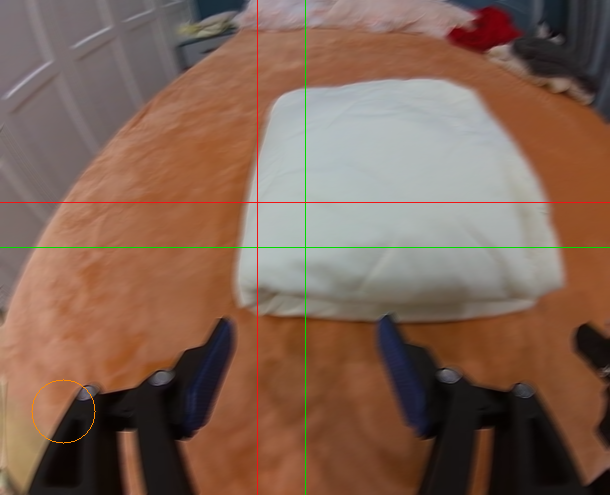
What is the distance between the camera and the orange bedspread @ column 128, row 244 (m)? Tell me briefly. 0.276 m or so.
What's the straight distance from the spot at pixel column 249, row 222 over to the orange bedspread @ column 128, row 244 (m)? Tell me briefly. They're about 0.183 m apart.
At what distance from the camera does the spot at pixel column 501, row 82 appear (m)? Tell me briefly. Roughly 0.544 m.
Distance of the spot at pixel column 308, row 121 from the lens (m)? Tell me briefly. That's 0.234 m.
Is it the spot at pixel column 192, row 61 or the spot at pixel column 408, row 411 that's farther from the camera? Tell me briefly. The spot at pixel column 192, row 61 is further away.
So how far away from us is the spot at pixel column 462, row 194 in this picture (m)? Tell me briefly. Roughly 0.161 m from the viewpoint.
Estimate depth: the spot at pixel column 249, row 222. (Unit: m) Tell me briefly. Roughly 0.200 m.
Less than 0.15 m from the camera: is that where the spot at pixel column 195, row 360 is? Yes
